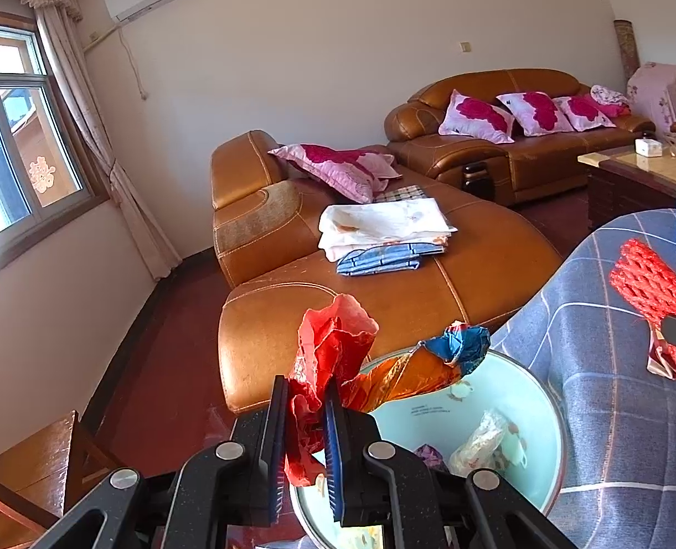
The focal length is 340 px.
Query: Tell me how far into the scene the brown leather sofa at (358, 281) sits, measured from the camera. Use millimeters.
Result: 915 millimeters.
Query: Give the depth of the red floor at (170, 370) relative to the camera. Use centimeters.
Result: 152.3 centimeters.
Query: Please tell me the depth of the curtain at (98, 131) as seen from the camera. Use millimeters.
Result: 1805 millimeters.
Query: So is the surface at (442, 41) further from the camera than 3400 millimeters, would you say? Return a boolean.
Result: False
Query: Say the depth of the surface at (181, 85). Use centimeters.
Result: 209.3 centimeters.
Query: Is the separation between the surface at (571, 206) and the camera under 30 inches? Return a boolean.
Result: False
